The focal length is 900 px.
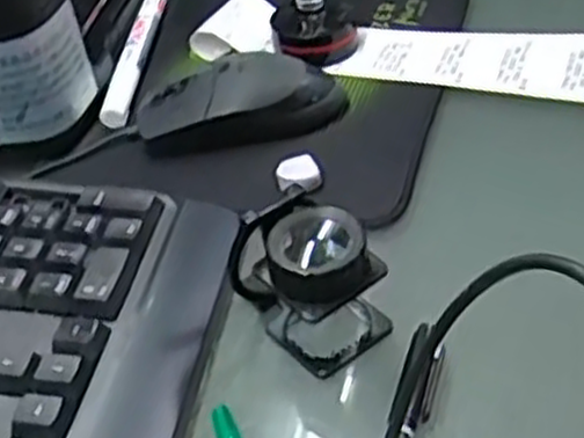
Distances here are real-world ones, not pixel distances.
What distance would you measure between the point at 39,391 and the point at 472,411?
6.33 inches

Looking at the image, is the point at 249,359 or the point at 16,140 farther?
the point at 16,140

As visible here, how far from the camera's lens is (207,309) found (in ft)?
1.287

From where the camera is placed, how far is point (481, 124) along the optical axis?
1.592 ft

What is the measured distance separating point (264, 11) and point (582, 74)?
0.209m

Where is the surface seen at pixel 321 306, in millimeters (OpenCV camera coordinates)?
(11, 33, 345)

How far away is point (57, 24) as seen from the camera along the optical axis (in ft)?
1.611

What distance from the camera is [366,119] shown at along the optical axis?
49.7 centimetres

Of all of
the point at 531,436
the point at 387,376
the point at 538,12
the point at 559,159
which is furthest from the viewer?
the point at 538,12

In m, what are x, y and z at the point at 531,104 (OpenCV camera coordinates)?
(0.132, -0.063, 0.487)

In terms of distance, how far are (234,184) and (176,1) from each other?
21.9 centimetres

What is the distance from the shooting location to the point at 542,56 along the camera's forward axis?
501 mm

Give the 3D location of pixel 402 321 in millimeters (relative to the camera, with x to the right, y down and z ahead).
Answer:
(47, 44, 384)

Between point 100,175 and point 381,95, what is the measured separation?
0.166 meters

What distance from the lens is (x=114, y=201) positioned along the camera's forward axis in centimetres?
42.1

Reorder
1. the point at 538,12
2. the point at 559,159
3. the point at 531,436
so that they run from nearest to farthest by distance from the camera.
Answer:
the point at 531,436 < the point at 559,159 < the point at 538,12

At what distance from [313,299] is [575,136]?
20.0 cm

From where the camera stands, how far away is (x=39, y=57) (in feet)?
1.555

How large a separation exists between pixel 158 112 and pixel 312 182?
100 millimetres

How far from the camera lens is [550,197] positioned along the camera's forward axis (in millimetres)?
428

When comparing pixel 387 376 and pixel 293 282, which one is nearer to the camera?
pixel 293 282

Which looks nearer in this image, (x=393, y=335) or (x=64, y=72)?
(x=393, y=335)

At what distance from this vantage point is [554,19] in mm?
589
